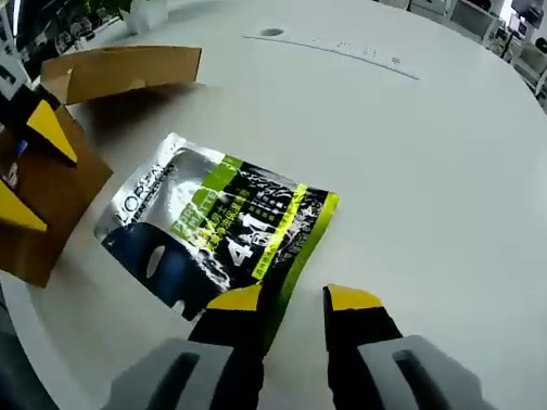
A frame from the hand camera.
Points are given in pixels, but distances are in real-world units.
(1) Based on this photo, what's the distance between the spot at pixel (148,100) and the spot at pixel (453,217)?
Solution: 35.2 centimetres.
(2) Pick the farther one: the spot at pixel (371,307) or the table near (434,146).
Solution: The table near (434,146).
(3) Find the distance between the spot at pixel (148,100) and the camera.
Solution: 23.9 centimetres.
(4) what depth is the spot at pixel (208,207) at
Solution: 16.0 centimetres.
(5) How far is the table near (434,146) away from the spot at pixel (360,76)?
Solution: 12.7 centimetres.
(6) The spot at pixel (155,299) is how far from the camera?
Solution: 13.2 centimetres.
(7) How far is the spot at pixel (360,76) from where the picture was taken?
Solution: 23.3 centimetres.
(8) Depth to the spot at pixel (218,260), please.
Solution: 14.3 centimetres.
